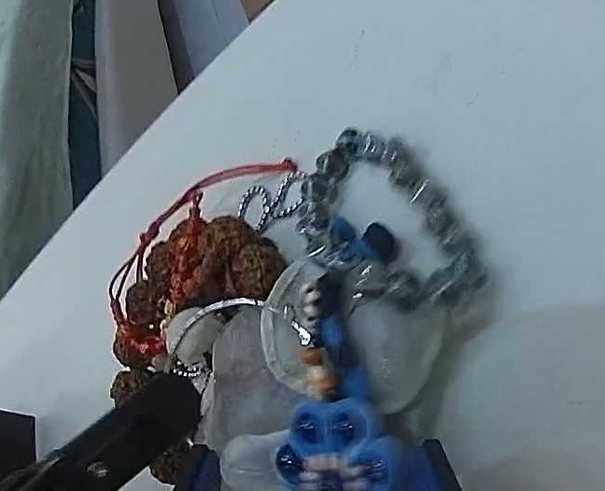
point 479,7 distance from viewpoint	7.0 inches
point 150,284 distance from viewpoint	8.5 inches
point 170,292 distance from viewpoint	8.0 inches
point 342,34 distance from viewpoint	8.6 inches
